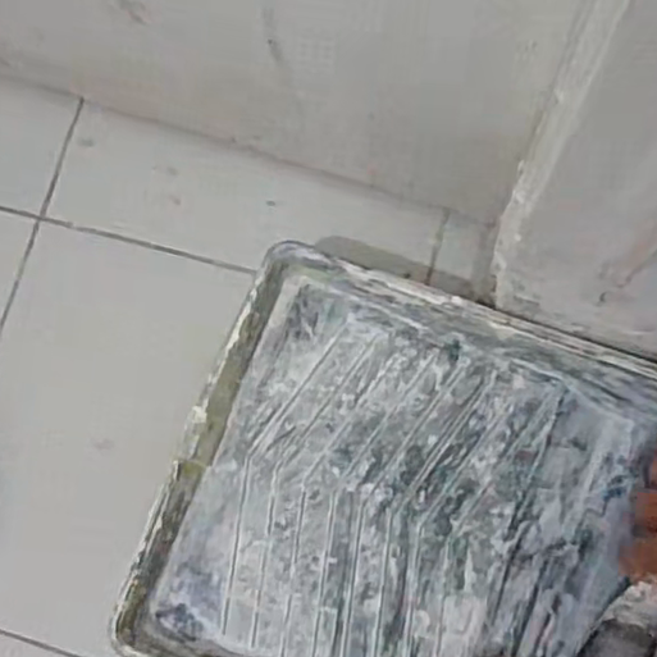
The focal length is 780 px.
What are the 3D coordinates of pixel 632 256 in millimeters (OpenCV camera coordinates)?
(142, -32, 381)

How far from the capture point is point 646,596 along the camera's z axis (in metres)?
0.473

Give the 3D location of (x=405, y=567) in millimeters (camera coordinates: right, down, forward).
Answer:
(49, 155, 490)

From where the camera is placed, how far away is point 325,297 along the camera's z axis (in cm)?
53.5

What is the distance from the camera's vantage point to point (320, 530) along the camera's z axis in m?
0.493

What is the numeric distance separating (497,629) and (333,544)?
0.389 feet

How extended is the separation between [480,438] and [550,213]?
0.190 meters

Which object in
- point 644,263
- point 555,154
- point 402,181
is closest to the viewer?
point 555,154

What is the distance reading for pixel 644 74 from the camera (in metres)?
0.256

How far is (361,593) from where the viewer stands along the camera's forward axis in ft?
1.589

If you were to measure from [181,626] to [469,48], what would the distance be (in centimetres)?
39.7

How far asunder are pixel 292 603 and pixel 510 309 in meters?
0.229

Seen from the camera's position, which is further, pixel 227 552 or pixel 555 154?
pixel 227 552

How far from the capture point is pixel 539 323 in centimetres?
48.5

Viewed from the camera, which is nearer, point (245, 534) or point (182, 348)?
point (245, 534)

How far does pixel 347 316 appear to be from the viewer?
529mm

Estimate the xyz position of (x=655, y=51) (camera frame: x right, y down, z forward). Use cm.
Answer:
(9.5, -8.0, 24.5)

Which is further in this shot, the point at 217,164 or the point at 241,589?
the point at 217,164

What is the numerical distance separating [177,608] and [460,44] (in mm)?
388

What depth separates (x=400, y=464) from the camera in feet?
1.663

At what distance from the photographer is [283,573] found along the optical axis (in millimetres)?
486

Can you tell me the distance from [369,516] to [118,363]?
0.857 ft

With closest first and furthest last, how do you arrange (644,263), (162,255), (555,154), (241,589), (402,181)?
(555,154) < (644,263) < (241,589) < (402,181) < (162,255)
